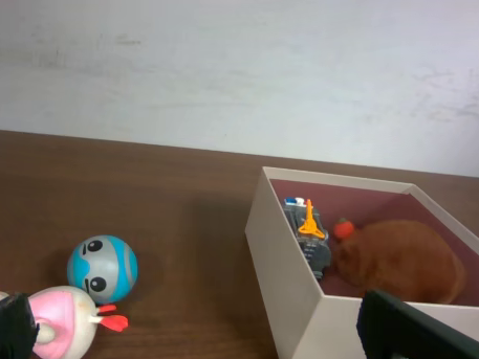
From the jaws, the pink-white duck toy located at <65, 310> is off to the left as seen in the photo.
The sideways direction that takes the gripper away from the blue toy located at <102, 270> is right.
